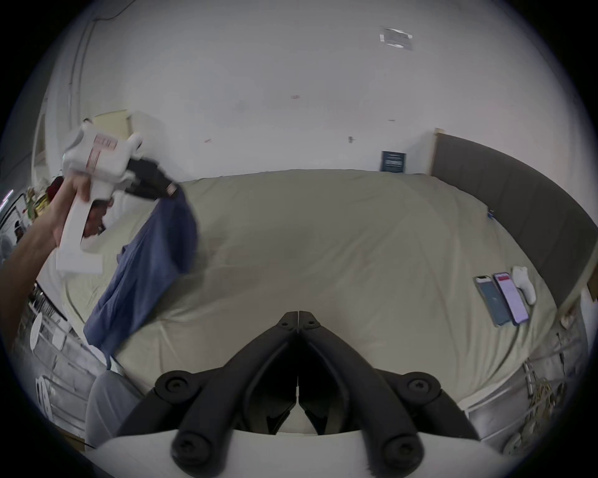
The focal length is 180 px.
Depth reading at the surface at <268, 145> (cm)? No need to be exact. Just the number.
Answer:
105
How far is the surface at <341, 355> from me, looking through this camera (cm)? No need to be exact. Just the number.
Answer:
6
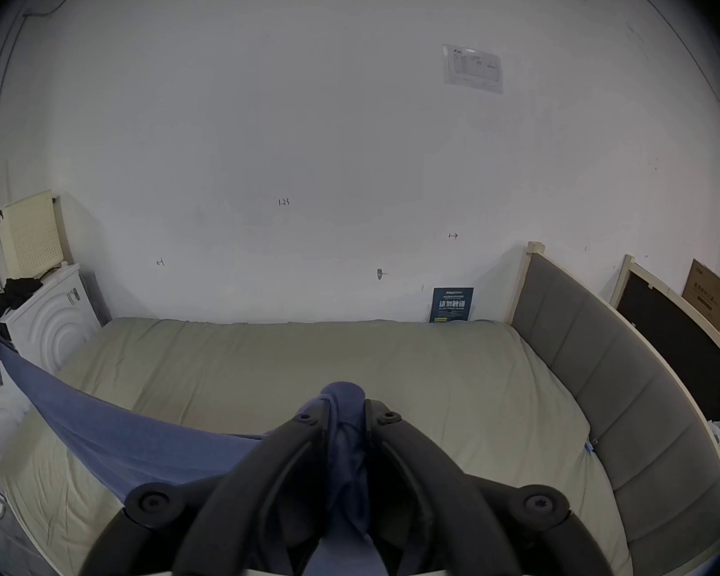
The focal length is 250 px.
Depth reading at the surface at <137, 216> (cm)? No need to be exact. Just the number.
Answer:
82
How far is the surface at <314, 344> from me, looking through this camera (cm)? No need to be exact. Just the number.
Answer:
86
